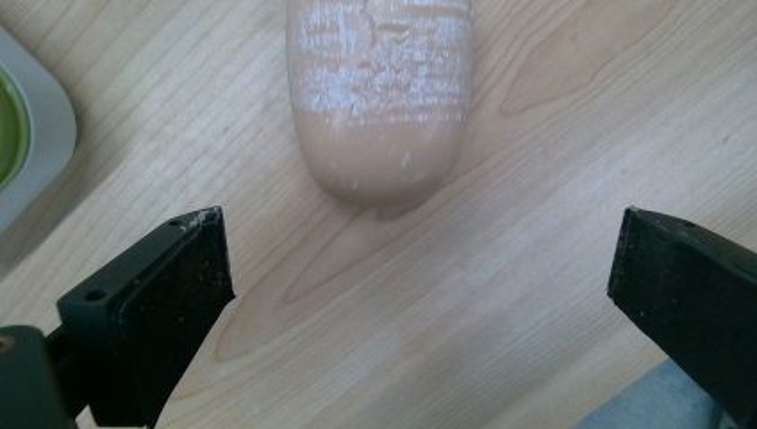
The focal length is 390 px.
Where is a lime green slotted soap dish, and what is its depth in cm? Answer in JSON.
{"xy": [38, 122], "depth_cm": 11.4}
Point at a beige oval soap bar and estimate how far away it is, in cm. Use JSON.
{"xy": [379, 52], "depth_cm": 11.0}
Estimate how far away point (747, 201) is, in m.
0.148
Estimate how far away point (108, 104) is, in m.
0.139
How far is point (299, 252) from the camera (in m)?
0.151
